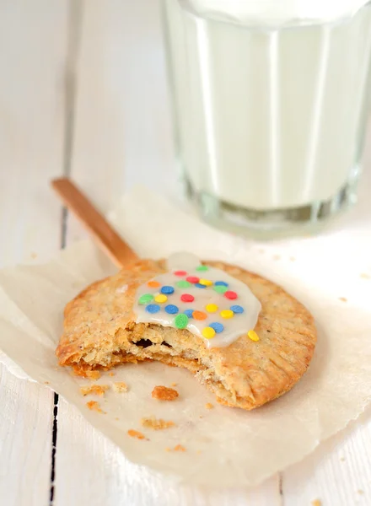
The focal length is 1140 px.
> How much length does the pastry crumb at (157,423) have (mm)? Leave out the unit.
10
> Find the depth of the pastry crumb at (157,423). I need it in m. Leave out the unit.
0.342
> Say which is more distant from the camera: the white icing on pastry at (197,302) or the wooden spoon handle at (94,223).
wooden spoon handle
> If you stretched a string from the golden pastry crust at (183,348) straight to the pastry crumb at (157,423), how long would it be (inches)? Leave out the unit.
1.2
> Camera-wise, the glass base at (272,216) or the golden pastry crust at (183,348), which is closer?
golden pastry crust
